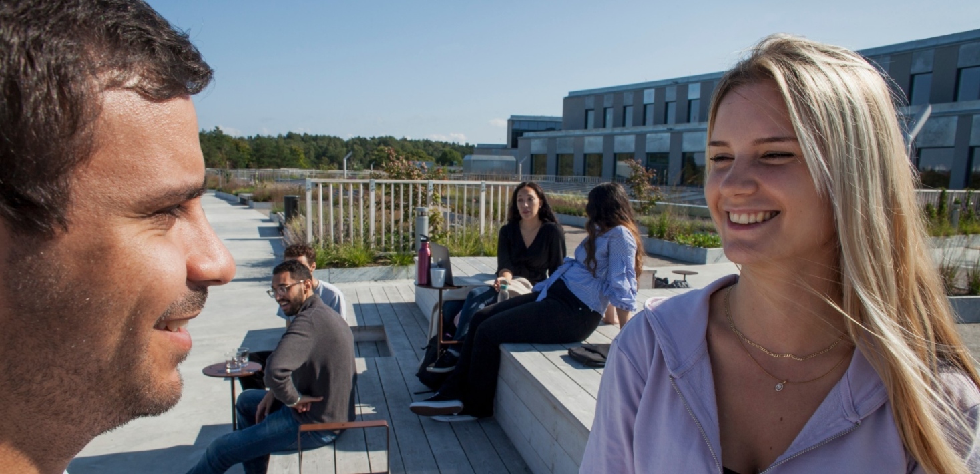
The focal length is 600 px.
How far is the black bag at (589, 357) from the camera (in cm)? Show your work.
Endpoints: (567, 351), (609, 350)
True span ≈ 25.7 cm
Apparent span = sqrt((609 - 567)^2 + (351 - 350)^2) = 42 px
Depth = focal length * true span / apparent span = 600 * 25.7 / 42 = 367.1 cm
